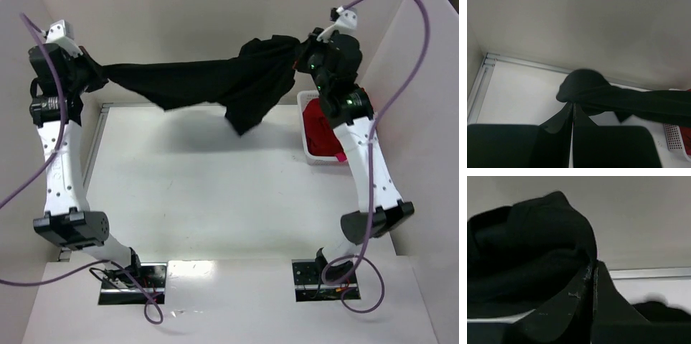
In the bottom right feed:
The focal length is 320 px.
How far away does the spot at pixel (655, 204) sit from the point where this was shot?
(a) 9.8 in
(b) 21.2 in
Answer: (b)
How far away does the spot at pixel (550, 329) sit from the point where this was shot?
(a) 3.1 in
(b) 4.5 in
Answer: (a)
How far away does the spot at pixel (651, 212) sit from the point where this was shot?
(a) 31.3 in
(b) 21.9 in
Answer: (b)
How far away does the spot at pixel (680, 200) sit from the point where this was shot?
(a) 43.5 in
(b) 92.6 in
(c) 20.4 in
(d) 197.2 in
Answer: (c)
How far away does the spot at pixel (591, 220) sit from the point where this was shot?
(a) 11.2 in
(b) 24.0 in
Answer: (b)
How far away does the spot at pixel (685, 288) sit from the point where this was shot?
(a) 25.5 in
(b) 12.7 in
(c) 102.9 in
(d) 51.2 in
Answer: (a)
